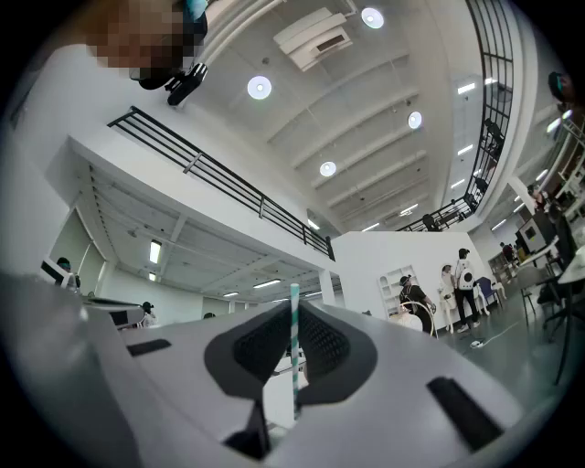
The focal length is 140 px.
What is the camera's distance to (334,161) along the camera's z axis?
221.53 inches

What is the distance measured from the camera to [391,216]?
8.206 meters

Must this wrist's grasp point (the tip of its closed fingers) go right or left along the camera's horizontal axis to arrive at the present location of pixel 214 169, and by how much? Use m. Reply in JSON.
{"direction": "left", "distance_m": 1.528}

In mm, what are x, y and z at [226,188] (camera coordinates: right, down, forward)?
(-1369, -885, 2496)

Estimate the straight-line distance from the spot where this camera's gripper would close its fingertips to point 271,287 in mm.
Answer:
6355

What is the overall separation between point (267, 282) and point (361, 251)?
3.259m

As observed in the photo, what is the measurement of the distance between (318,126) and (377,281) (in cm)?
555.8

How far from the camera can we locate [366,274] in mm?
3864

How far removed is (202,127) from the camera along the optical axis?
101.00 inches

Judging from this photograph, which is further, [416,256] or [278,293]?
[278,293]

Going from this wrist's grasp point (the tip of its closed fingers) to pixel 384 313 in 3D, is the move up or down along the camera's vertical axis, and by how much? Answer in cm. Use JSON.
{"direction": "down", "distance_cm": 211.6}

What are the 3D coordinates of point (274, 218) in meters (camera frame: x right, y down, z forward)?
(-0.518, -0.384, 3.379)

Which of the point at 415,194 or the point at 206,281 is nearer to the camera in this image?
the point at 206,281

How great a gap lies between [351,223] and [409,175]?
4614mm

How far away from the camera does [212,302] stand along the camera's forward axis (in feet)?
20.356

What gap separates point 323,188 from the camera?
6758mm

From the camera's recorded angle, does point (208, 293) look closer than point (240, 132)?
No

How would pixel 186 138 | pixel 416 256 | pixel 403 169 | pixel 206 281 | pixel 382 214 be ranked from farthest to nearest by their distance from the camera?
pixel 382 214 → pixel 403 169 → pixel 206 281 → pixel 416 256 → pixel 186 138

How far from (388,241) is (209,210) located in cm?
464.5

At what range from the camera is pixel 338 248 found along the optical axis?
4964 millimetres

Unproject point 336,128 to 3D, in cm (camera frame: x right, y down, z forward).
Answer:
(153.9, -394.1, 434.8)

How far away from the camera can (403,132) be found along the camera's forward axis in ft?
13.625

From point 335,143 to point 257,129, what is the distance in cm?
310.1

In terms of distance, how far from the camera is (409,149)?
16.092 feet

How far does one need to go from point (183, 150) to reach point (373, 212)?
9514 millimetres

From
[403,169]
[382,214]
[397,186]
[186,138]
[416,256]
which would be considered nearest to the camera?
[186,138]

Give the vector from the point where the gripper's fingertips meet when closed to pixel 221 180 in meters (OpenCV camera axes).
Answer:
(-1.358, -1.033, 2.182)
